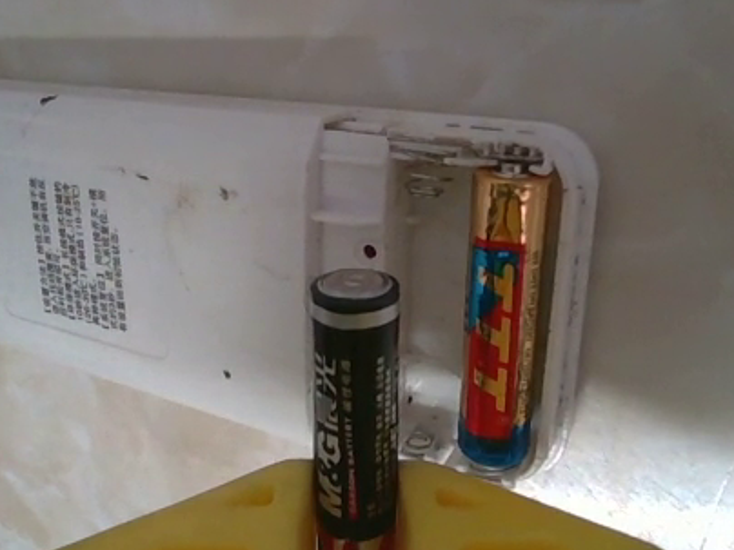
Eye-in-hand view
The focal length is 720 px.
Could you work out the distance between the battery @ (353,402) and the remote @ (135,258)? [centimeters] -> About 5.4 centimeters.
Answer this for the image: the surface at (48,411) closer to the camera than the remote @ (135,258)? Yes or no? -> No.
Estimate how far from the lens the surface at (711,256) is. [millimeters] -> About 95 millimeters.
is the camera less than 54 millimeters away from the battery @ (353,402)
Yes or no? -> No.
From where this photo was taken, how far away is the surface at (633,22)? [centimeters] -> About 9.1 centimeters.
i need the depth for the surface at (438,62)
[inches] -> About 4.1 inches.
